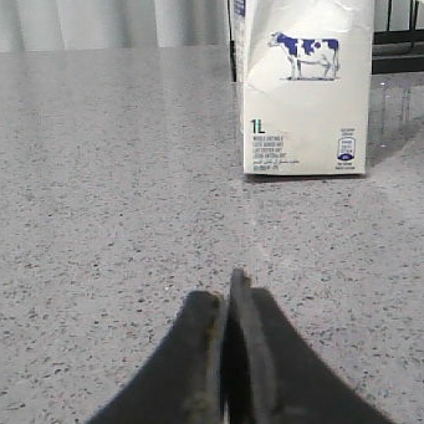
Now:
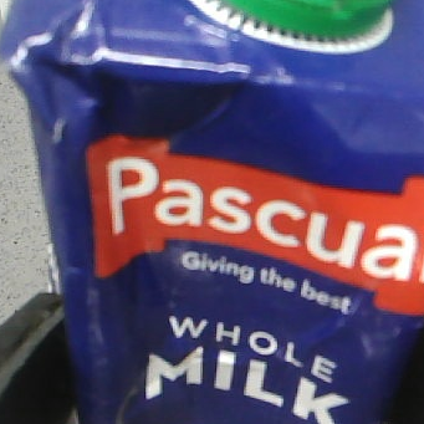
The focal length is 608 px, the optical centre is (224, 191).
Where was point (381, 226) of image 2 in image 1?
out of view
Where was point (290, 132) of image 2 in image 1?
out of view
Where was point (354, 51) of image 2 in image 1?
out of view
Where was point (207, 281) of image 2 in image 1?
out of view
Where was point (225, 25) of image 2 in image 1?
out of view
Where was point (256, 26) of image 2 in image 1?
out of view
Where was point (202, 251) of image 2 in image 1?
out of view
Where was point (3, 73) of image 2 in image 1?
[164, 54]
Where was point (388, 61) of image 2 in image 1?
out of view
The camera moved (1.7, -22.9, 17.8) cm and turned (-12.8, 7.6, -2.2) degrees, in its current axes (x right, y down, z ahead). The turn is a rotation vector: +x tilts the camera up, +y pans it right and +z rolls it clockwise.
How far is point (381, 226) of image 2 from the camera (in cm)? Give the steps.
In image 1: out of view, so can't triangulate
Depth by eye ≈ 7.0 cm
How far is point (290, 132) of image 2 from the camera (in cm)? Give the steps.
In image 1: out of view, so can't triangulate
Depth by eye ≈ 6.4 cm
